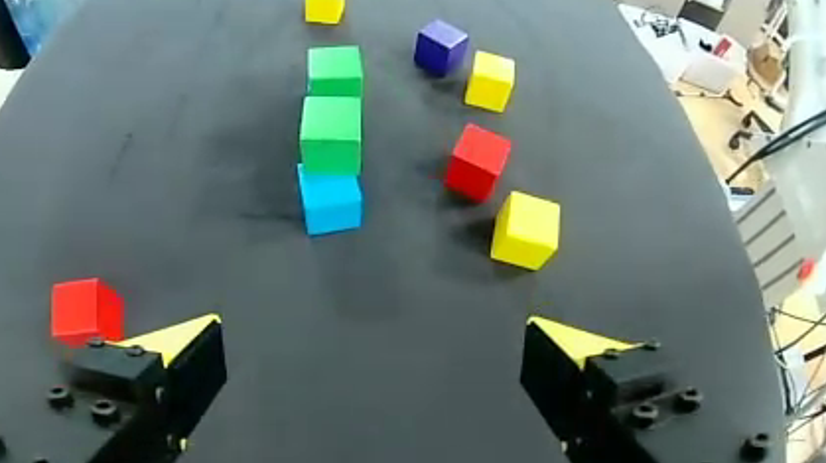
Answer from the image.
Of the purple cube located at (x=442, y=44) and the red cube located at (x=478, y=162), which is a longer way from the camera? purple cube
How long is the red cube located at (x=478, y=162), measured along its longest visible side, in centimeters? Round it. 4
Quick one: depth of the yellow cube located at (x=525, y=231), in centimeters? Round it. 21
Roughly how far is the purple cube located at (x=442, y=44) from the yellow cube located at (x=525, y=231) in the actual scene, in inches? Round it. 6
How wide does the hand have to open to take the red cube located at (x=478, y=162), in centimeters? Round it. 3
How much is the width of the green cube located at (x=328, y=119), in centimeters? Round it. 3
